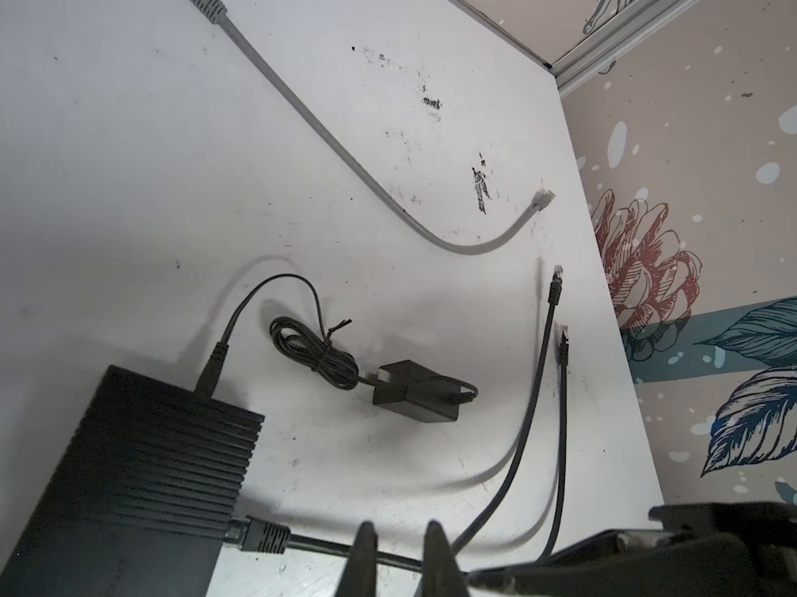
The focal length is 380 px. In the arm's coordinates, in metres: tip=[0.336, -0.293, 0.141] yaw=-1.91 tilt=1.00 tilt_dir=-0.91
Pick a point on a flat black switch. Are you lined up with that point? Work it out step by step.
Flat black switch: pixel (126, 489)
Where the gripper would land, going straight down: (228, 500)
Gap right in the image: about -0.046 m
Gap up in the image: about 0.008 m
Image right, in the arm's axes = (cos(yaw), sin(yaw)) = (cos(-1.91), sin(-1.91)) = (-0.333, -0.943)
Image up, in the arm's axes = (-sin(yaw), cos(yaw)) = (0.943, -0.333)
Move = gap right * image right + gap up * image up = -0.046 * (-0.333, -0.943) + 0.008 * (0.943, -0.333) = (0.023, 0.041) m
Target = tip + move = (0.336, -0.293) + (0.023, 0.041) = (0.359, -0.252) m
Distance to move = sqrt(0.023^2 + 0.041^2) = 0.047 m
Lined up (within 0.02 m)? 0.047 >= 0.02, so no
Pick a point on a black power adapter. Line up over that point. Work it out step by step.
Black power adapter: pixel (412, 397)
Where the gripper would land, going straight down: (228, 500)
Gap right in the image: about 0.092 m
Gap up in the image: about 0.052 m
Image right, in the arm's axes = (cos(yaw), sin(yaw)) = (cos(-1.91), sin(-1.91)) = (-0.333, -0.943)
Image up, in the arm's axes = (-sin(yaw), cos(yaw)) = (0.943, -0.333)
Move = gap right * image right + gap up * image up = 0.092 * (-0.333, -0.943) + 0.052 * (0.943, -0.333) = (0.018, -0.104) m
Target = tip + move = (0.336, -0.293) + (0.018, -0.104) = (0.354, -0.397) m
Distance to move = sqrt(0.018^2 + (-0.104)^2) = 0.106 m
Already lined up (within 0.02 m)? 0.106 >= 0.02, so no
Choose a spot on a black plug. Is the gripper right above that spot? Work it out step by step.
Black plug: pixel (260, 536)
Where the gripper would land, going straight down: (228, 500)
Gap right in the image: about 0.010 m
Gap up in the image: about -0.014 m
Image right, in the arm's axes = (cos(yaw), sin(yaw)) = (cos(-1.91), sin(-1.91)) = (-0.333, -0.943)
Image up, in the arm's axes = (-sin(yaw), cos(yaw)) = (0.943, -0.333)
Move = gap right * image right + gap up * image up = 0.010 * (-0.333, -0.943) + (-0.014) * (0.943, -0.333) = (-0.017, -0.005) m
Target = tip + move = (0.336, -0.293) + (-0.017, -0.005) = (0.319, -0.298) m
Distance to move = sqrt((-0.017)^2 + (-0.005)^2) = 0.018 m
Lined up (within 0.02 m)? 0.018 < 0.02, so yes
